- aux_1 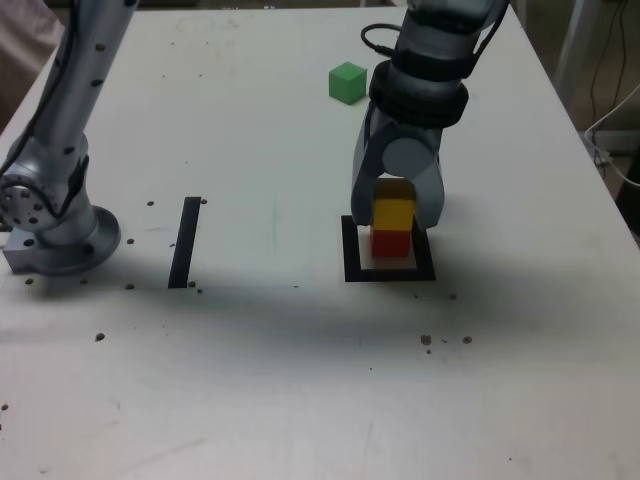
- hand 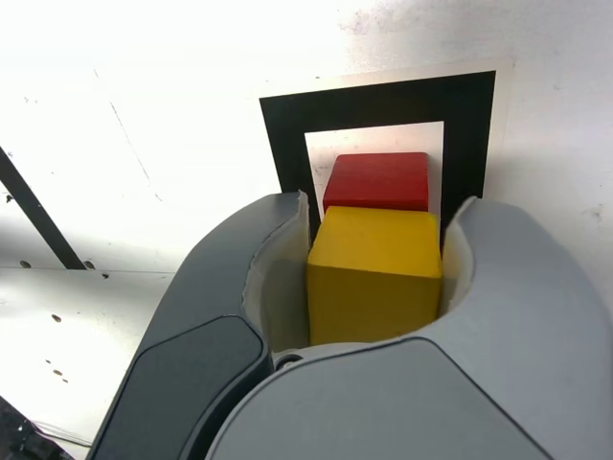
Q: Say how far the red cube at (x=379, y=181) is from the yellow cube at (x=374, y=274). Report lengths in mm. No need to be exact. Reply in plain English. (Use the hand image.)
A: The red cube at (x=379, y=181) and the yellow cube at (x=374, y=274) are 52 mm apart.
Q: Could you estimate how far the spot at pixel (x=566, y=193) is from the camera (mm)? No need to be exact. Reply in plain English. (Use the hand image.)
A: The distance from the camera to the spot at pixel (x=566, y=193) comes out to 164 mm.
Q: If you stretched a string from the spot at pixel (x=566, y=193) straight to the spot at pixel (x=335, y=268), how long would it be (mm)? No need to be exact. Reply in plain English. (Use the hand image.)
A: Taking depth into account, the spot at pixel (x=566, y=193) and the spot at pixel (x=335, y=268) are 122 mm apart.
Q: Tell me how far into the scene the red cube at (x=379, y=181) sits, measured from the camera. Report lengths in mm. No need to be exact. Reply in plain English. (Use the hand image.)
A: The distance from the camera to the red cube at (x=379, y=181) comes out to 149 mm.
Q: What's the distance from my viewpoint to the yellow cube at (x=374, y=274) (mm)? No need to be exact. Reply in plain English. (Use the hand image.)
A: In camera coordinates, the yellow cube at (x=374, y=274) has a depth of 109 mm.
